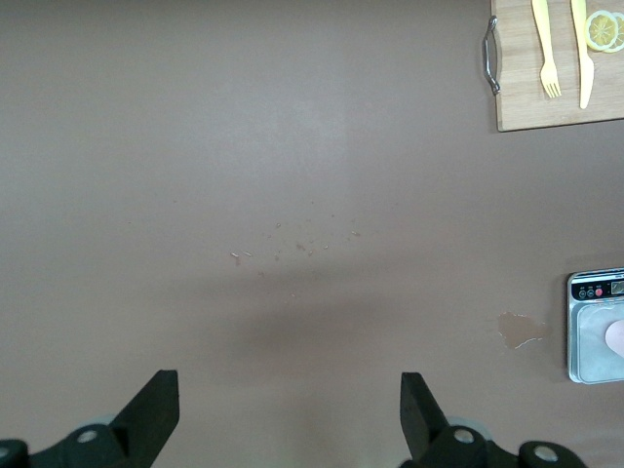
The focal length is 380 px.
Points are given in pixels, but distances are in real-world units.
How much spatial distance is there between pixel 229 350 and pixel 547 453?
2.013 ft

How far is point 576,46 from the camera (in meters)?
0.599

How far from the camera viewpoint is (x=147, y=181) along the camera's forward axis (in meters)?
0.606

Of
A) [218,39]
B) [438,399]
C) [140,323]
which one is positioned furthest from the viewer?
[438,399]

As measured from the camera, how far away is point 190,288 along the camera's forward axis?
2.086 feet

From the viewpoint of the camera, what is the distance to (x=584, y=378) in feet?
2.181

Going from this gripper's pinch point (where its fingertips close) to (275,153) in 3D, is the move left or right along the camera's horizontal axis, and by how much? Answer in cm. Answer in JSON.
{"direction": "left", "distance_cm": 5.4}

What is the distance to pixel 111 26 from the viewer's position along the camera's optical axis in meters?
0.570

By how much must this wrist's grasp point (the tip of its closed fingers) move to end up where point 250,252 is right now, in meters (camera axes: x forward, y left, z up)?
(0.467, 0.098, 0.039)

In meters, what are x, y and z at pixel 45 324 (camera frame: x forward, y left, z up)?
(0.632, 0.455, -0.145)

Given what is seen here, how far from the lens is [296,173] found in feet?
2.019

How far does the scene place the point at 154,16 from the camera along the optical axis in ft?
1.873

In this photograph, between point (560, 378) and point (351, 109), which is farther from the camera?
point (560, 378)

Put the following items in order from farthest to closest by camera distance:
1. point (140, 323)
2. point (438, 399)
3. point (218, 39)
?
point (438, 399) → point (140, 323) → point (218, 39)

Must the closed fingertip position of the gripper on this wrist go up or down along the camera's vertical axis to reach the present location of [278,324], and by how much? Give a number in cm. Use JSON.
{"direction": "down", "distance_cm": 8.6}

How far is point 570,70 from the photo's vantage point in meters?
0.604

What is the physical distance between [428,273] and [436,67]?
33.7 centimetres

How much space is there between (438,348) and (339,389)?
0.190 meters

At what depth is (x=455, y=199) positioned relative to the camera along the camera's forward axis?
0.634m

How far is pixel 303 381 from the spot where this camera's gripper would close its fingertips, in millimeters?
540

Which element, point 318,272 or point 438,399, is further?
point 438,399

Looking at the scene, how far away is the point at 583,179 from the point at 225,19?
0.644 metres

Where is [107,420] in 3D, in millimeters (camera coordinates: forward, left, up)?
(647, 358, -315)

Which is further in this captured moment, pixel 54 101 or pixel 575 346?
pixel 575 346

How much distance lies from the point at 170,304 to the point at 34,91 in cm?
39.3

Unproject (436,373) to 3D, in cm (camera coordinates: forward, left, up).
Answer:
(67.9, -21.9, -24.5)

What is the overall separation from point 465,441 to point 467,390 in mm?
670
